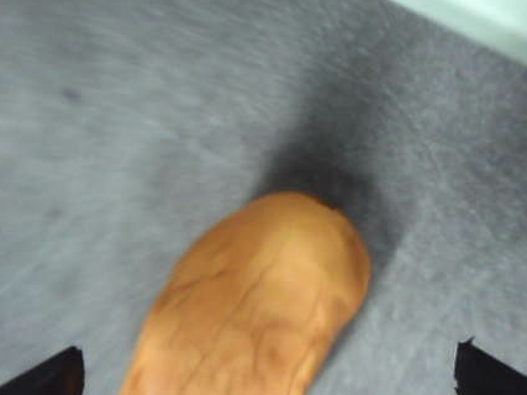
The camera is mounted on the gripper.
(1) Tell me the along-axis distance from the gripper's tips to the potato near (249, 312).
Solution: 0.016 metres
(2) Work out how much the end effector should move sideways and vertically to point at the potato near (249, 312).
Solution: 0.006 metres left / 0.004 metres up
